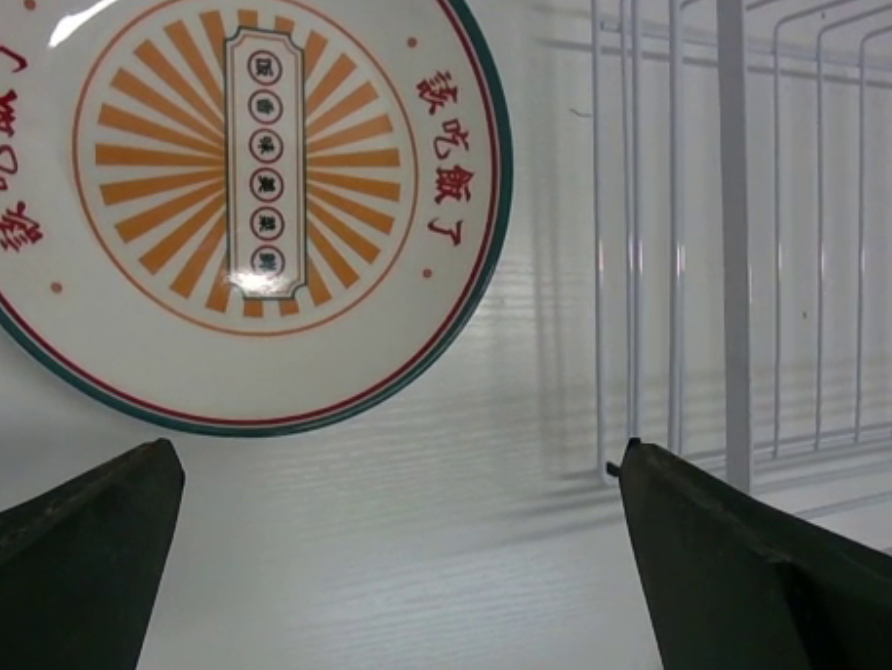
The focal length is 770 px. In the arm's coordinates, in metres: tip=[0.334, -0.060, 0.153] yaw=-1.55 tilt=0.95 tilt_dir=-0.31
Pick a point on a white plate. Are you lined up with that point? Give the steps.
White plate: pixel (213, 131)
Spot straight below the gripper: (260, 420)
Gap right in the picture: about -0.014 m
Gap up in the picture: about 0.102 m
Picture right, in the arm's axes = (cos(yaw), sin(yaw)) = (cos(-1.55), sin(-1.55)) = (0.021, -1.000)
Picture up, in the arm's axes = (-sin(yaw), cos(yaw)) = (1.000, 0.021)
Move = gap right * picture right + gap up * picture up = -0.014 * (0.021, -1.000) + 0.102 * (1.000, 0.021) = (0.102, 0.016) m
New position = tip + move = (0.334, -0.060) + (0.102, 0.016) = (0.436, -0.044) m
Distance to move = sqrt(0.102^2 + 0.016^2) = 0.103 m
Lined up (within 0.02 m)? 0.103 >= 0.02, so no
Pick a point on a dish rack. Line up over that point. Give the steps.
Dish rack: pixel (820, 297)
Spot straight below the gripper: (260, 420)
Gap right in the picture: about 0.303 m
Gap up in the picture: about 0.054 m
Picture right, in the arm's axes = (cos(yaw), sin(yaw)) = (cos(-1.55), sin(-1.55)) = (0.021, -1.000)
Picture up, in the arm's axes = (-sin(yaw), cos(yaw)) = (1.000, 0.021)
Move = gap right * picture right + gap up * picture up = 0.303 * (0.021, -1.000) + 0.054 * (1.000, 0.021) = (0.060, -0.302) m
New position = tip + move = (0.334, -0.060) + (0.060, -0.302) = (0.394, -0.362) m
Distance to move = sqrt(0.060^2 + (-0.302)^2) = 0.308 m
Already lined up (within 0.02 m)? 0.308 >= 0.02, so no
